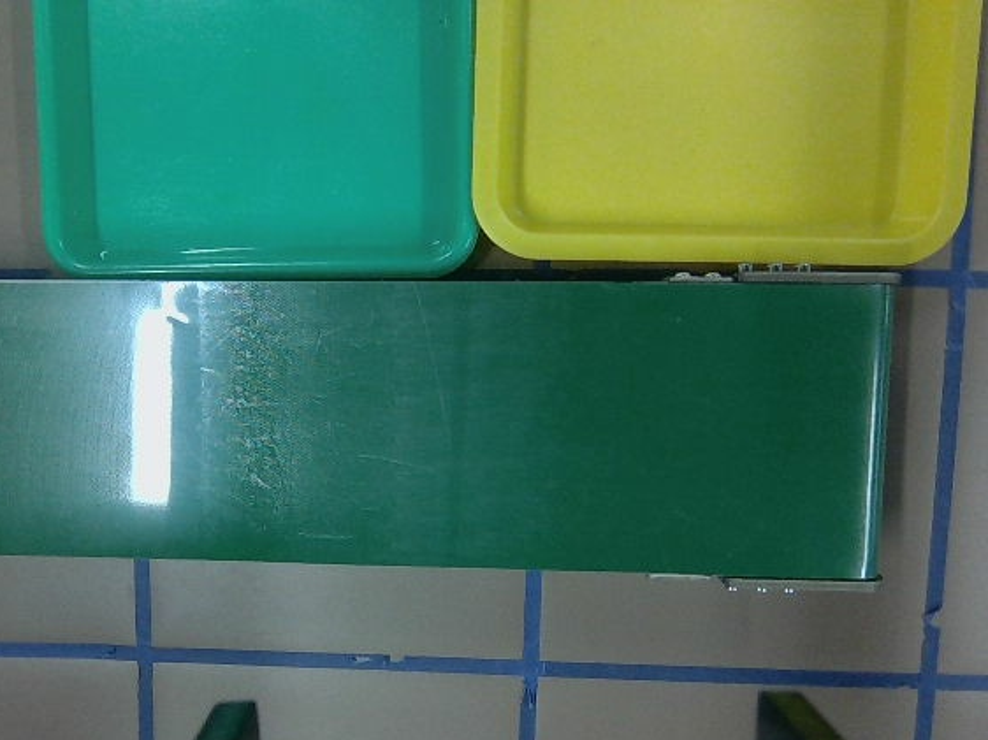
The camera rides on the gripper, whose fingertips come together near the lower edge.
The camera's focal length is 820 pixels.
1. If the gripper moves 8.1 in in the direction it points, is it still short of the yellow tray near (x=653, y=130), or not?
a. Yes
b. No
a.
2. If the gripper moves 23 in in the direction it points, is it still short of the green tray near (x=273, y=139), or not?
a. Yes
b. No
b.
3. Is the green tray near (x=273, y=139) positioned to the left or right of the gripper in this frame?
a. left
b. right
a.
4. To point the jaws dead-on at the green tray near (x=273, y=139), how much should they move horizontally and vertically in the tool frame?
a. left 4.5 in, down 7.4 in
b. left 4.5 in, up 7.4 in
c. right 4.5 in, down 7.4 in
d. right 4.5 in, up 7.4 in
b.
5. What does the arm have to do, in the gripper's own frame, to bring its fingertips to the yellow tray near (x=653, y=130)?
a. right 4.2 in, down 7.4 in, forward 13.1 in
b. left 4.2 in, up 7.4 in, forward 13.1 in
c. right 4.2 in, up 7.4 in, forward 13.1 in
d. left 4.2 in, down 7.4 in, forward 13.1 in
c.
